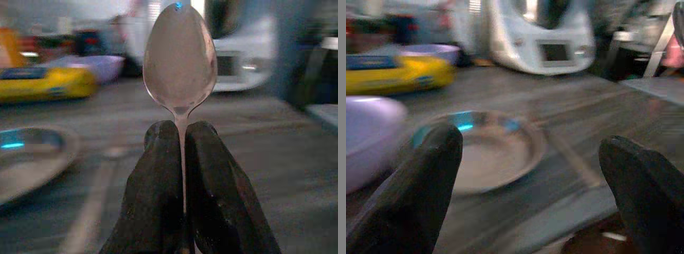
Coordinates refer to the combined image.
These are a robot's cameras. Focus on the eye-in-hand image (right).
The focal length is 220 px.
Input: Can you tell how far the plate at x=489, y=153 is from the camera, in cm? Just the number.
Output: 26.4
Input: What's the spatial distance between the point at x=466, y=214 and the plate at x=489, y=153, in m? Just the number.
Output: 0.088
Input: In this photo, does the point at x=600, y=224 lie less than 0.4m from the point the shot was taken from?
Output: yes
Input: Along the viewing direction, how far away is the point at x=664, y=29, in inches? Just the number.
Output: 26.7
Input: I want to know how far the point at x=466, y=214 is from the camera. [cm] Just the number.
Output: 19.0
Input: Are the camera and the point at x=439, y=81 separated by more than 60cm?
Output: no
